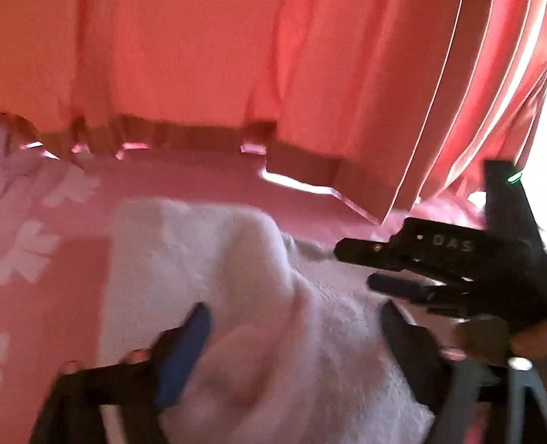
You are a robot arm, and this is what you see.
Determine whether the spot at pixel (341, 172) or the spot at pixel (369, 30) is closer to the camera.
the spot at pixel (369, 30)
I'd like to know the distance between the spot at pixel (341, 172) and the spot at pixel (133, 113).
37.2 centimetres
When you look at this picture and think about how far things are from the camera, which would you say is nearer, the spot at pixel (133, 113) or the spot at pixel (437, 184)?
the spot at pixel (133, 113)
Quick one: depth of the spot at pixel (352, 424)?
14.5 centimetres
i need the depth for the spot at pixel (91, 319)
17.3 centimetres
